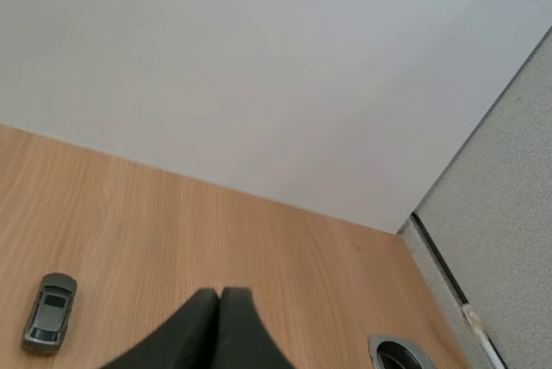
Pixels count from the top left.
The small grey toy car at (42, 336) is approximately 2.5 cm in width.
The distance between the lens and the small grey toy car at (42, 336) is 30.9 cm.
